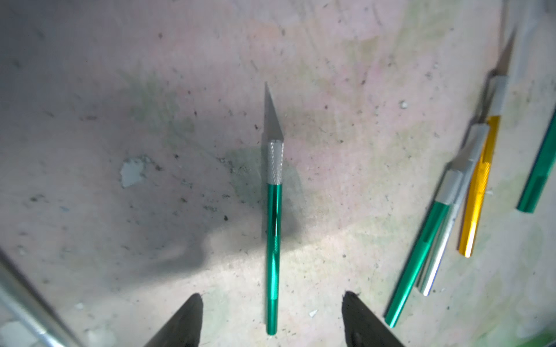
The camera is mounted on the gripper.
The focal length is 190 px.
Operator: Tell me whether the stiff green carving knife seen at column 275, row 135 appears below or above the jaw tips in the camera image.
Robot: above
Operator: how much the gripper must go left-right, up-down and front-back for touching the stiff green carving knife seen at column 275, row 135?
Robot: right 0.1 centimeters, up 6.5 centimeters, forward 3.3 centimeters
